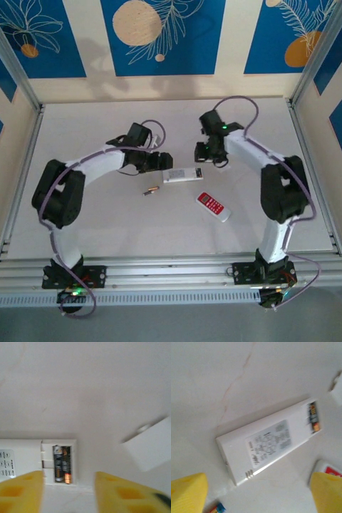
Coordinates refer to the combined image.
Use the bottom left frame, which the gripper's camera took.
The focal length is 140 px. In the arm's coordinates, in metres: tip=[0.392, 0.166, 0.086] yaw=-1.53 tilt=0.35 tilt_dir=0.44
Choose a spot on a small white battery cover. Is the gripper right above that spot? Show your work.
Small white battery cover: at (153, 443)
Where the gripper would land: (77, 450)
Gap right in the image ≈ 0.082 m
Gap up in the image ≈ 0.009 m
Image right, in the arm's axes = (cos(yaw), sin(yaw)) = (cos(-1.53), sin(-1.53)) = (0.041, -0.999)
Image up, in the arm's axes = (-sin(yaw), cos(yaw)) = (0.999, 0.041)
Move = gap right × image right + gap up × image up = 0.082 × (0.041, -0.999) + 0.009 × (0.999, 0.041) = (0.012, -0.082) m
Target = tip + move = (0.392, 0.166) + (0.012, -0.082) = (0.404, 0.084) m
Length of the move = √(0.012² + (-0.082)²) = 0.083 m
Lined up (within 0.02 m)? 0.083 ≥ 0.02, so no
